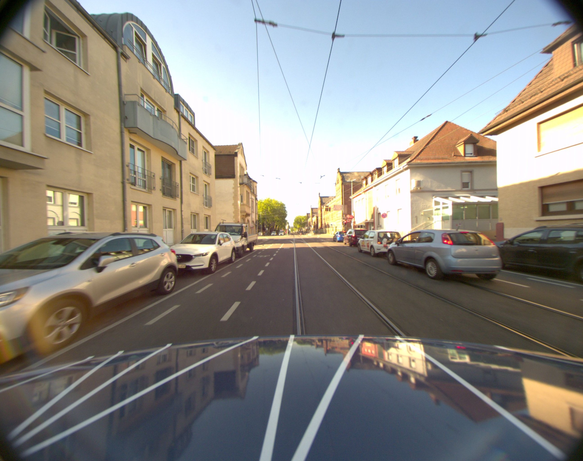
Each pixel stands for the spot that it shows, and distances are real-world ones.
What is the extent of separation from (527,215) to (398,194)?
12.9 m

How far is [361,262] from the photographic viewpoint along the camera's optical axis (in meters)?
9.79

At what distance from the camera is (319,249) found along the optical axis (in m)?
16.4

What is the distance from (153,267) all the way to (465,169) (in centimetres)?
2566

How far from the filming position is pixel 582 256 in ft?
17.8

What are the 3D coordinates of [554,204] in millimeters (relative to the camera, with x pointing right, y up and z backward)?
(11625, 1235, -9073)

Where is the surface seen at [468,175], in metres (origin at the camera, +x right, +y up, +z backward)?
(16.93, 5.53, -19.73)

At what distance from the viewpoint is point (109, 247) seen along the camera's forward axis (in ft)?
13.1

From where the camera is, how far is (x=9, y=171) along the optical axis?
4826 mm

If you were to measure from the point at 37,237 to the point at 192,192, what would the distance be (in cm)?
1003

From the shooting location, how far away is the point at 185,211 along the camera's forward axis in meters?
13.3

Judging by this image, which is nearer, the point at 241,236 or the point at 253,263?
the point at 253,263

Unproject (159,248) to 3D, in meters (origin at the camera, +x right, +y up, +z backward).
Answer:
(-3.54, -0.41, -5.43)

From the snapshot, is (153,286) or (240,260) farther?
(240,260)

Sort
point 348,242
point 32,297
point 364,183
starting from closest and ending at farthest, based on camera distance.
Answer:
1. point 32,297
2. point 348,242
3. point 364,183

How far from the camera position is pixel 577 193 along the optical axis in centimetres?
825

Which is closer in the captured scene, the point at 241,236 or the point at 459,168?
the point at 241,236

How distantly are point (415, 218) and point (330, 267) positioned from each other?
49.4ft

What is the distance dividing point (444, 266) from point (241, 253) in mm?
10197

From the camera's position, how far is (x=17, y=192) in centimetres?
522

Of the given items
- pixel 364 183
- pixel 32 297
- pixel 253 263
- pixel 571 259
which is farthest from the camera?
pixel 364 183

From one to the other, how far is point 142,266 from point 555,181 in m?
15.5

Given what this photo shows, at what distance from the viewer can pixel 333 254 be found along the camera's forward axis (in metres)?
13.0
